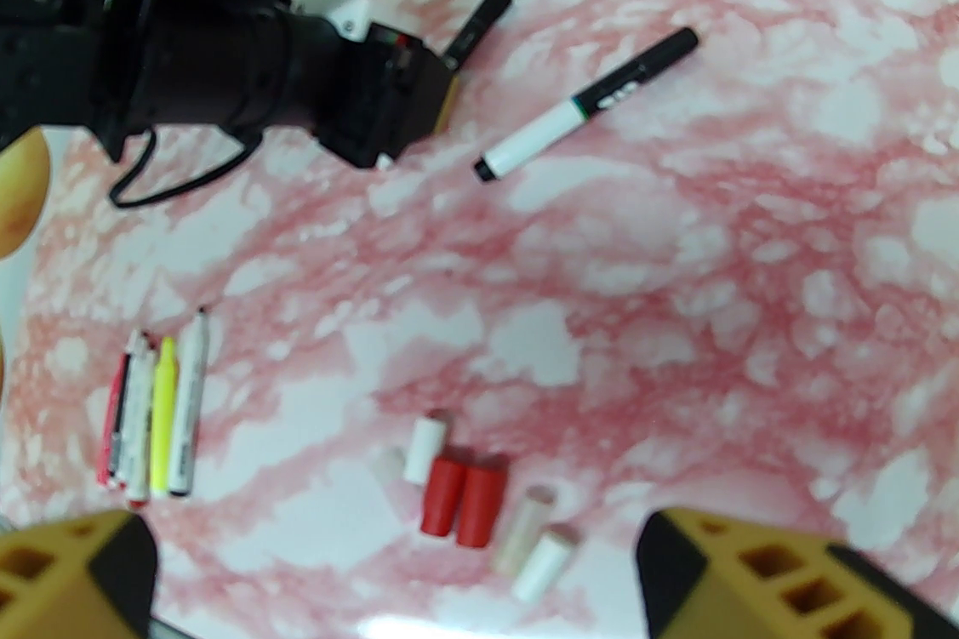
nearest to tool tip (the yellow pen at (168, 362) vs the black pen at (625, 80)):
the black pen
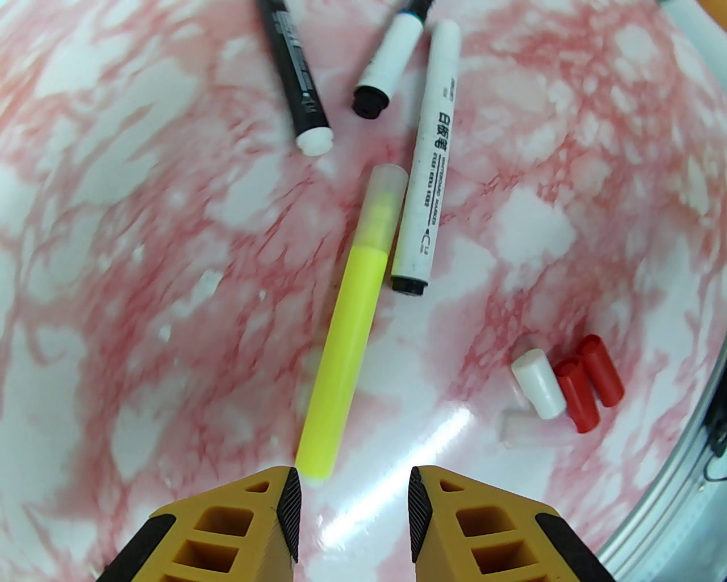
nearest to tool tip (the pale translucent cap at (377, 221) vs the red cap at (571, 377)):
the pale translucent cap
